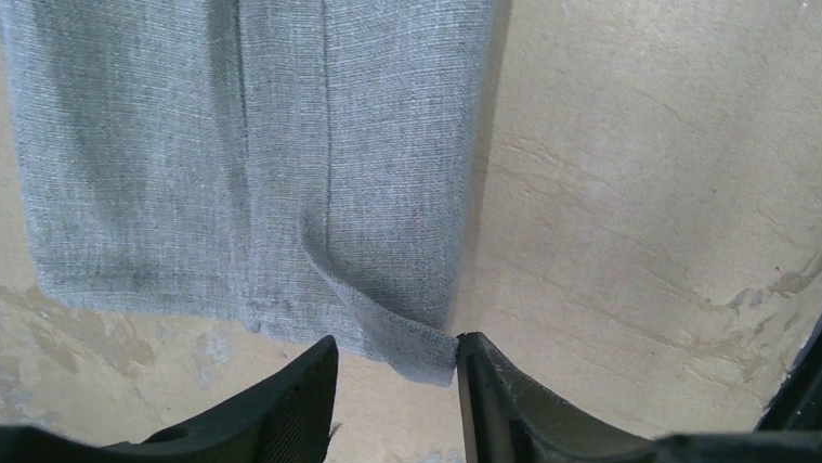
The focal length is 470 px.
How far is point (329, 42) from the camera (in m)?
0.145
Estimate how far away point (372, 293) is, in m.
0.168
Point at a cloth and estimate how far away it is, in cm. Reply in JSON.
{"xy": [245, 130], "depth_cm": 15.8}
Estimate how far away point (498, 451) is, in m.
0.095
